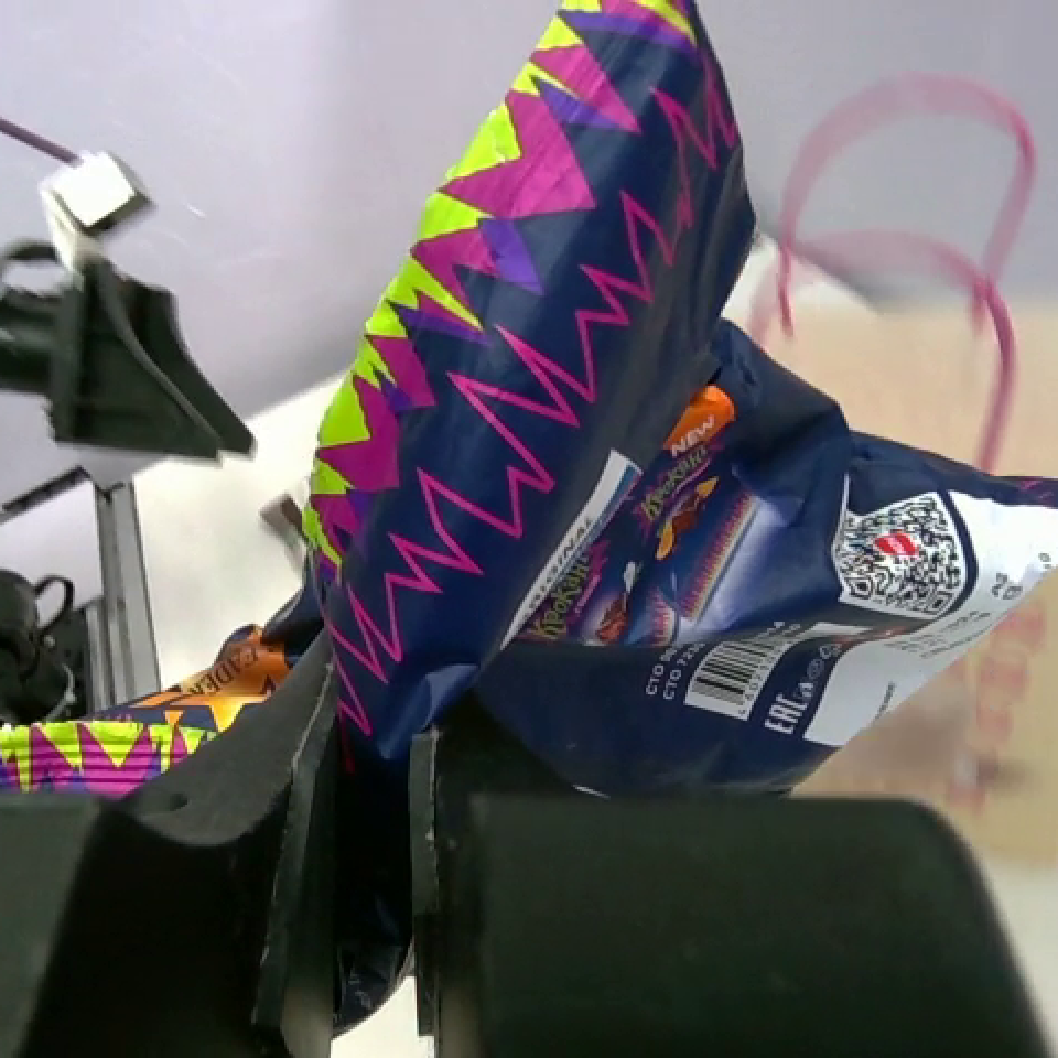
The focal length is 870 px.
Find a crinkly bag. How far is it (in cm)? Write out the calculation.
Position in the image: (530, 353)
Edges: (331, 638), (717, 69)
Size in the image = √((717 − 331)² + (638 − 69)²) = 688 px
Physical size ≈ 7.0 cm
Distance from the camera = focal length × physical size ÷ size in the image = 870 × 7.0 ÷ 688 = 8.9 cm
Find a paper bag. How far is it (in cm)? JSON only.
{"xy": [1010, 739], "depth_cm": 38.9}
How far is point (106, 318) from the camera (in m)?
0.461
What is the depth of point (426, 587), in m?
0.088
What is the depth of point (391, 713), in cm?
9.3
